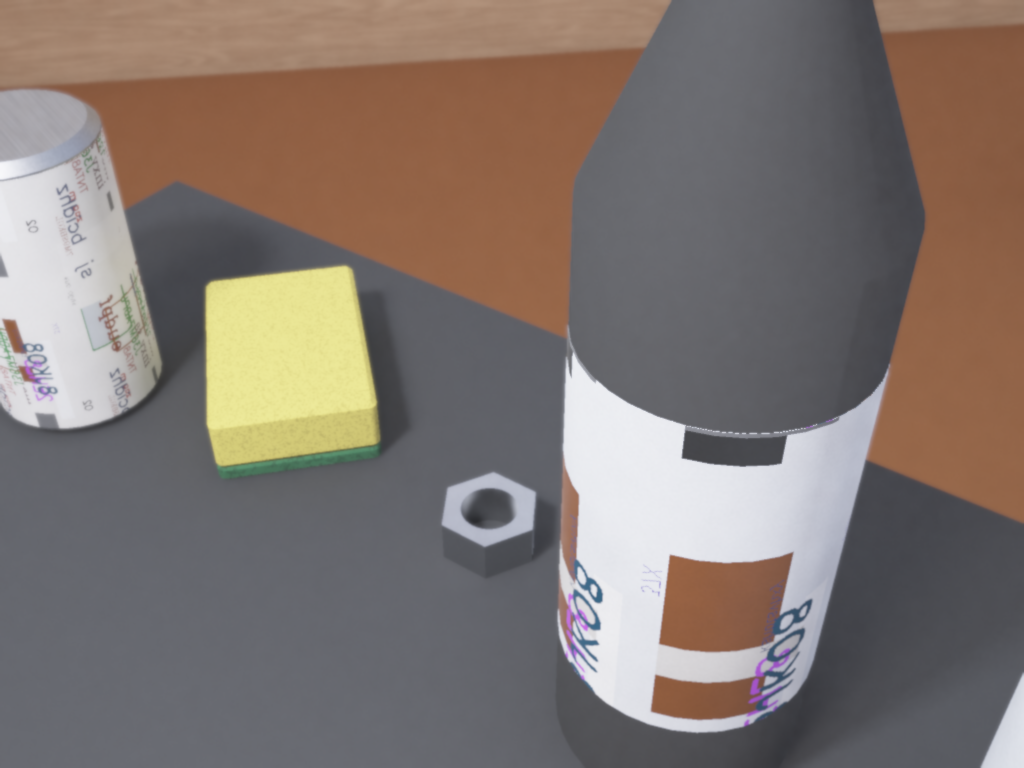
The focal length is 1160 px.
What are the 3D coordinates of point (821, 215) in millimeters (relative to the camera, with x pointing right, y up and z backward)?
(59, 32, -223)

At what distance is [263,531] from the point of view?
432mm

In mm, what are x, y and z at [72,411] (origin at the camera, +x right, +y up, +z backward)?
(-175, -11, -464)

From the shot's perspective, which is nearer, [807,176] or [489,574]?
[807,176]

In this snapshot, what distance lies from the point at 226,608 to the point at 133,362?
0.12 m

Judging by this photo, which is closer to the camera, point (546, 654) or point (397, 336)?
point (546, 654)

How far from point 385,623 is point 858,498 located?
0.18 metres

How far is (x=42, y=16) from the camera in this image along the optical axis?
2.60 metres

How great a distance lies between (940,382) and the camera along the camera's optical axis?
1.86m

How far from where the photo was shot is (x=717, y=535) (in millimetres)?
269

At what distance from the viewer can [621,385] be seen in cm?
25.6

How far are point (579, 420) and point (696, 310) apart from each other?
0.06m

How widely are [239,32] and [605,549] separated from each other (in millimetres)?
2629

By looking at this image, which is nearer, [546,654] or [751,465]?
[751,465]

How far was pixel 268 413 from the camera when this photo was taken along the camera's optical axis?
439 millimetres

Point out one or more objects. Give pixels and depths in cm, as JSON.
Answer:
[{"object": "nut", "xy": [486, 506], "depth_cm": 43.1}]

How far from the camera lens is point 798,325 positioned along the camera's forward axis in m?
0.23

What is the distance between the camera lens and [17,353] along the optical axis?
0.45 m
